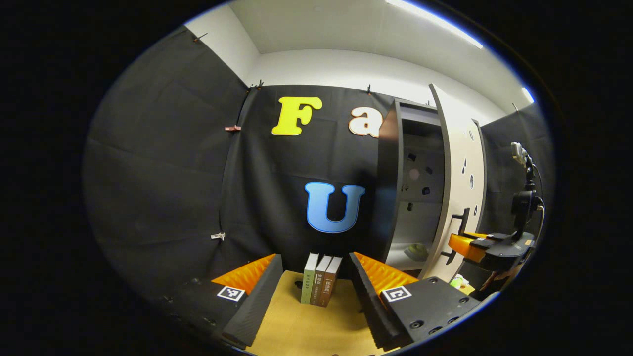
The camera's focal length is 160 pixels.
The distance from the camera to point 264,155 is 0.88 meters.
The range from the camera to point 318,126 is 0.91 meters.
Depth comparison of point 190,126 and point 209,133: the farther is point 209,133.
